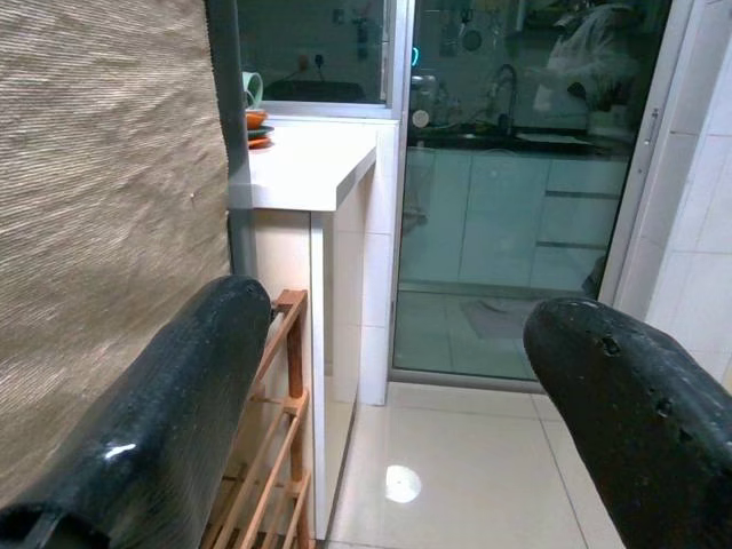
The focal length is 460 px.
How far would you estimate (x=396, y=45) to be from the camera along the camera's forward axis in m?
0.95

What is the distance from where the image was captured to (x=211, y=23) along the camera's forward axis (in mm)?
371

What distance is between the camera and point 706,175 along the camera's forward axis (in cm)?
92.6

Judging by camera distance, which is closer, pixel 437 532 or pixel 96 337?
pixel 96 337

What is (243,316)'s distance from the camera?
9.1 cm

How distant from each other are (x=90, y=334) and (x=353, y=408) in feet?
2.91

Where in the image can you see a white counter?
(304, 173)

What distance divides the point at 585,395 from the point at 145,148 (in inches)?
11.25

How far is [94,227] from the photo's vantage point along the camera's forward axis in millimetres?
246

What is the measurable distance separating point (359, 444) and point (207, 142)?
881 millimetres

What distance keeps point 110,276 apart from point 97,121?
3.28 inches

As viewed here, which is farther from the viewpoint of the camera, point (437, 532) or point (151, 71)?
point (437, 532)

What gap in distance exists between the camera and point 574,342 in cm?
8.3

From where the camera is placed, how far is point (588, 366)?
0.08 meters

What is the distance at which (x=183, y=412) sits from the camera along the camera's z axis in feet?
0.20

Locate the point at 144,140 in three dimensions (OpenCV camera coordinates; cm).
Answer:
(-13.5, -7.8, 28.4)

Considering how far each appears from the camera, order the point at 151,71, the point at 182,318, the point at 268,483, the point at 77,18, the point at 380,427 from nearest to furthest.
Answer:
1. the point at 182,318
2. the point at 77,18
3. the point at 151,71
4. the point at 268,483
5. the point at 380,427

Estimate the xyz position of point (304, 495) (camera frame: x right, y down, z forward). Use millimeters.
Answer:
(-100, 383, 770)
